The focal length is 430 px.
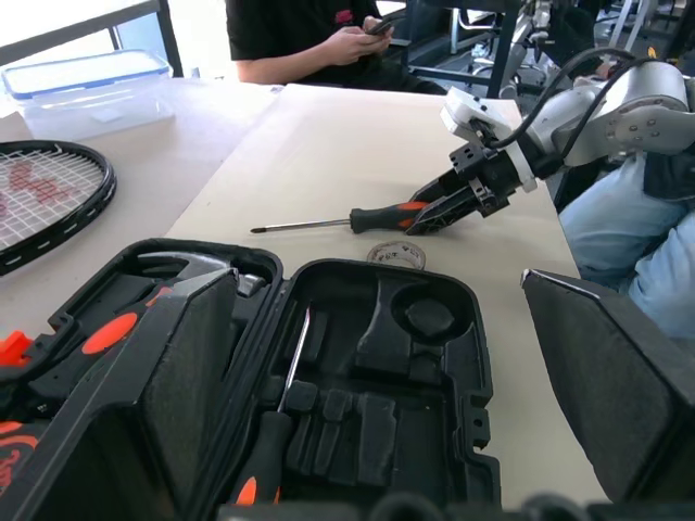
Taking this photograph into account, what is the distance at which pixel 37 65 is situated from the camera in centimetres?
62.7

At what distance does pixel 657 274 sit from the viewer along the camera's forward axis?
89.2cm

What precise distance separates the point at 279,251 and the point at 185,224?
0.366 ft

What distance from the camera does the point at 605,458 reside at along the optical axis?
0.236ft

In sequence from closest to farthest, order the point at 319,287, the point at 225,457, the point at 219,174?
1. the point at 225,457
2. the point at 319,287
3. the point at 219,174

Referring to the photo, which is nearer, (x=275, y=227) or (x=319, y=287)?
(x=319, y=287)

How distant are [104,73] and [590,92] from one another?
61.7cm

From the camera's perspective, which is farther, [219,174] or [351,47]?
[351,47]

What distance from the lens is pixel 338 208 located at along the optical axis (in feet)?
1.494

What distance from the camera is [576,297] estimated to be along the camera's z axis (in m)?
0.080

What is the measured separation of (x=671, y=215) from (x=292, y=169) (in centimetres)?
87.1

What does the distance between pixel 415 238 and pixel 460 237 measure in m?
0.045

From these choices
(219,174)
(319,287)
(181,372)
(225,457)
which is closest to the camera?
(181,372)

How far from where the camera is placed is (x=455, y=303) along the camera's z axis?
0.318m

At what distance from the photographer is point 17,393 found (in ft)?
0.830

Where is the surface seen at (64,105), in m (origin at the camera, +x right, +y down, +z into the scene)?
(-0.379, -0.209, 0.569)

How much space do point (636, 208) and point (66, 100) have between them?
1.086 meters

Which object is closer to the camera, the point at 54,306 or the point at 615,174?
the point at 54,306

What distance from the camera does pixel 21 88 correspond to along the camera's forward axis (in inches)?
21.61

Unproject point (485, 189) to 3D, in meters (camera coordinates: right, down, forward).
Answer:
(0.121, -0.064, 0.376)

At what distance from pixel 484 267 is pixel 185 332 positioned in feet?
1.130

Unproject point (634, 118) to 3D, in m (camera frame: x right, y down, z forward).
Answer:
(0.216, -0.108, 0.320)

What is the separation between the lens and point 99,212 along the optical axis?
44.2 centimetres
